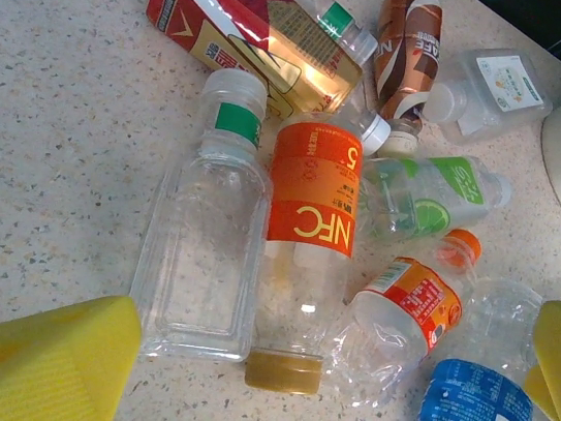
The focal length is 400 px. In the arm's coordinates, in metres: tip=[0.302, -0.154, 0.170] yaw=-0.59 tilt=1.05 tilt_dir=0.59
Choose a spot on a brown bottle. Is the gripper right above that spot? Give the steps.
Brown bottle: at (406, 33)
Where the gripper would land: (203, 341)
Gap right in the picture: about 0.137 m
Gap up in the picture: about 0.249 m
Picture right, in the arm's axes = (cos(yaw), sin(yaw)) = (cos(-0.59), sin(-0.59)) = (0.831, -0.556)
Picture up, in the arm's axes = (-sin(yaw), cos(yaw)) = (0.556, 0.831)
Move = gap right * picture right + gap up * picture up = 0.137 * (0.831, -0.556) + 0.249 * (0.556, 0.831) = (0.252, 0.131) m
Goal = tip + move = (0.302, -0.154) + (0.252, 0.131) = (0.554, -0.023) m
Length of the move = sqrt(0.252^2 + 0.131^2) = 0.284 m
Lined up (within 0.02 m)? 0.284 >= 0.02, so no
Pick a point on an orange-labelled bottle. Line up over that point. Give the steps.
Orange-labelled bottle: at (310, 199)
Where the gripper would land: (203, 341)
Gap right in the picture: about 0.049 m
Gap up in the picture: about 0.076 m
Picture right, in the arm's axes = (cos(yaw), sin(yaw)) = (cos(-0.59), sin(-0.59)) = (0.831, -0.556)
Picture up, in the arm's axes = (-sin(yaw), cos(yaw)) = (0.556, 0.831)
Move = gap right * picture right + gap up * picture up = 0.049 * (0.831, -0.556) + 0.076 * (0.556, 0.831) = (0.083, 0.036) m
Goal = tip + move = (0.302, -0.154) + (0.083, 0.036) = (0.385, -0.118) m
Length of the move = sqrt(0.083^2 + 0.036^2) = 0.090 m
Already lined up (within 0.02 m)? 0.090 >= 0.02, so no
